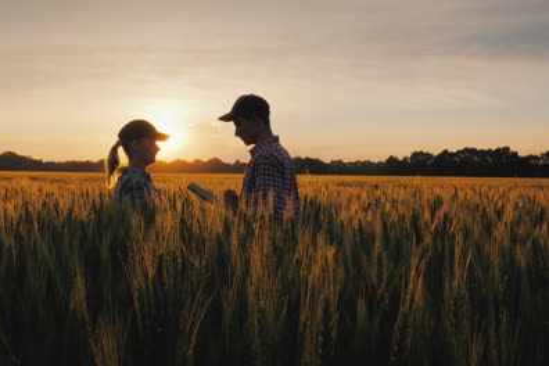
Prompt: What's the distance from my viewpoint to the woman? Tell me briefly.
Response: 3.24 m from the camera.

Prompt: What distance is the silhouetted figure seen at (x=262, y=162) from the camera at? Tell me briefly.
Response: 2.83 m, roughly.

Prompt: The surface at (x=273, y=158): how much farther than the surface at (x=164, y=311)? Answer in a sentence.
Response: Depth difference is 1.37 m.

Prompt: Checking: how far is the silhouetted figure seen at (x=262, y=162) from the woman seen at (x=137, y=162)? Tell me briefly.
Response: Roughly 0.77 m in a straight line.

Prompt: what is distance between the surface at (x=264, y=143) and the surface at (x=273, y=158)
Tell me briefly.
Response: Approximately 0.12 m.

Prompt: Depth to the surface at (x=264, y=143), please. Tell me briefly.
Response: Around 2.91 m.

